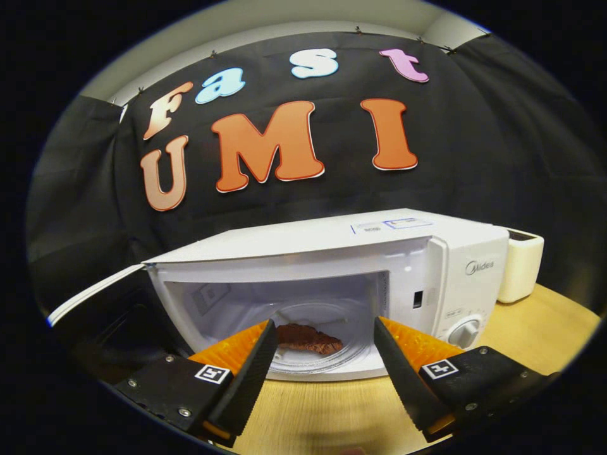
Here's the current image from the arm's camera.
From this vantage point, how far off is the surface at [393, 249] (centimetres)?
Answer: 15.4
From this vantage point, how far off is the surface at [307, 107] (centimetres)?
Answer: 55.7
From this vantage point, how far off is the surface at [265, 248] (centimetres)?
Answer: 20.9
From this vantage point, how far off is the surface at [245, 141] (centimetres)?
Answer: 58.9
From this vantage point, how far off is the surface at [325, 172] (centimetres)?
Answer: 59.4
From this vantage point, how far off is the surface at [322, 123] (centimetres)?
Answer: 56.7
